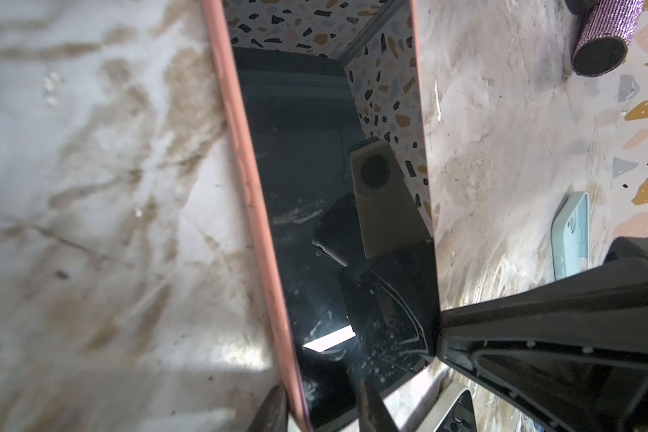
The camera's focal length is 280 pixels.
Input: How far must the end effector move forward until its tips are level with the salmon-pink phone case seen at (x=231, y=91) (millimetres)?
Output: About 25 mm along the axis.
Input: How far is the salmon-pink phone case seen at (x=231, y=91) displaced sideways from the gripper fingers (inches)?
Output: Roughly 1 in to the left for the salmon-pink phone case seen at (x=231, y=91).
